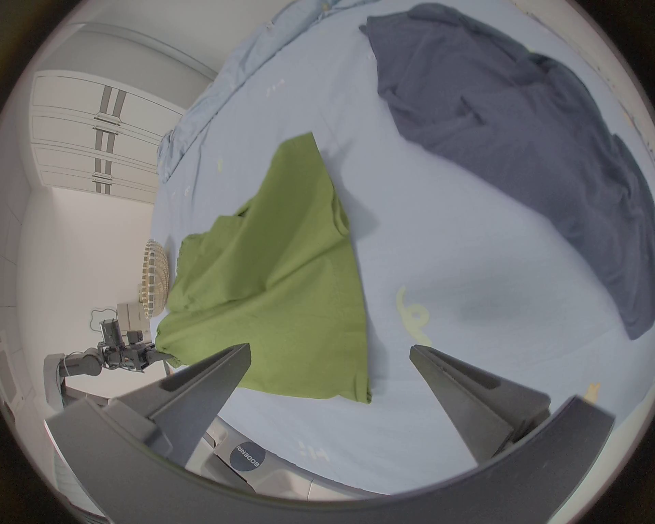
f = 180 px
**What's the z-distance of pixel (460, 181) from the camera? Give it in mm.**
Approx. 115 mm

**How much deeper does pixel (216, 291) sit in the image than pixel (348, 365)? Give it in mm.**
Approx. 29 mm

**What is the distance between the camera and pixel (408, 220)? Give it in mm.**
Approx. 137 mm

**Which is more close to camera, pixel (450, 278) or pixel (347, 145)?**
Pixel (450, 278)

